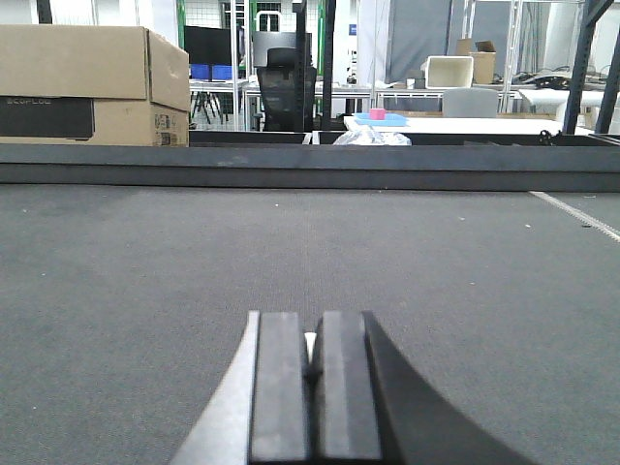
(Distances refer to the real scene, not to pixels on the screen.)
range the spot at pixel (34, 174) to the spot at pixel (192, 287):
0.583 m
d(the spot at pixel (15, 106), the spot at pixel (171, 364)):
0.749 m
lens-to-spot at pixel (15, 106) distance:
0.902 m
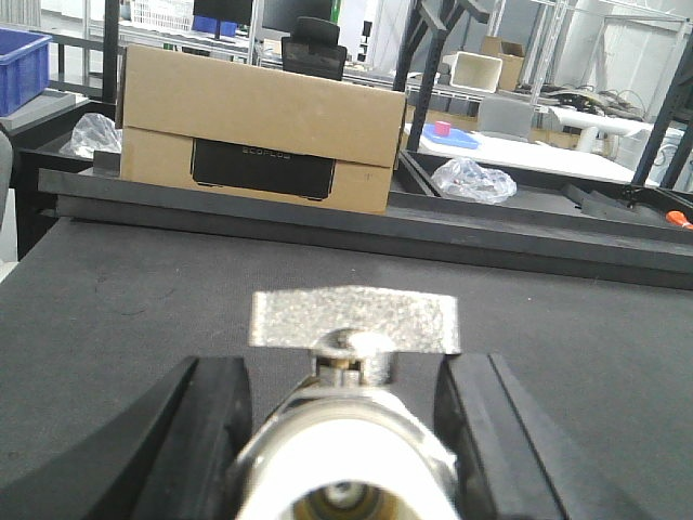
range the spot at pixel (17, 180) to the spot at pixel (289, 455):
1.256 m
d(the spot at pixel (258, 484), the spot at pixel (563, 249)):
1.053 m
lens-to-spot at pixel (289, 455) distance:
0.086 m
